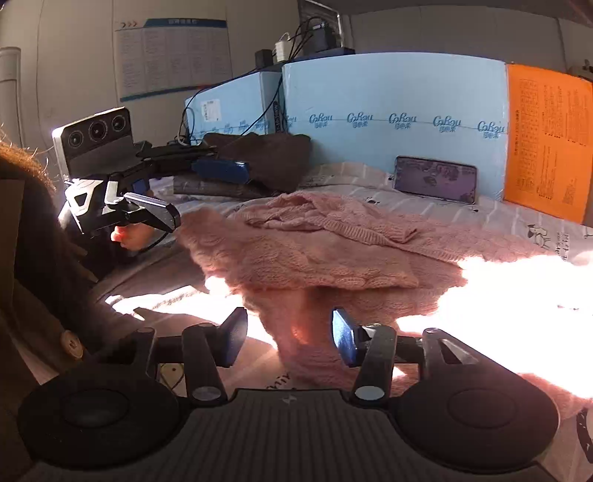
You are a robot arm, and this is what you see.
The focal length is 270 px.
As far as I can tell, the spot at pixel (467, 227) is 30 centimetres from the camera.
As far as I can tell, the blue foam board at pixel (389, 93) is 44 centimetres from the camera.
As far as I can tell, the patterned sheet at pixel (482, 215) is 34 centimetres from the camera.
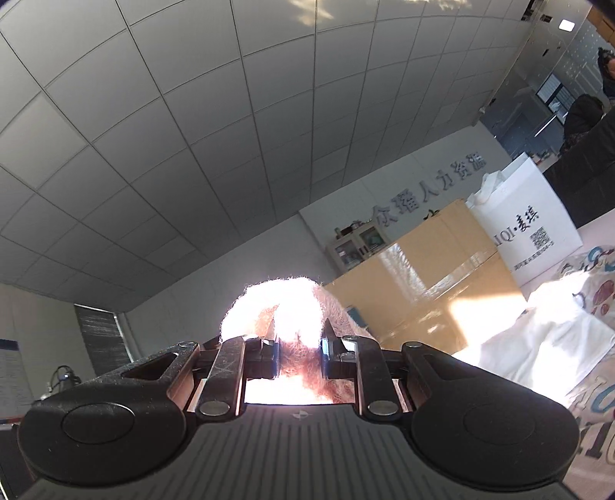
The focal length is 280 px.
As far as I can tell, the white paper bag at pixel (526, 227) is 51 centimetres from the camera.
As far as I can tell, the spot at pixel (379, 151) is 409 centimetres from the camera.
As far as I can tell, the spot at pixel (454, 104) is 374 centimetres from the camera.
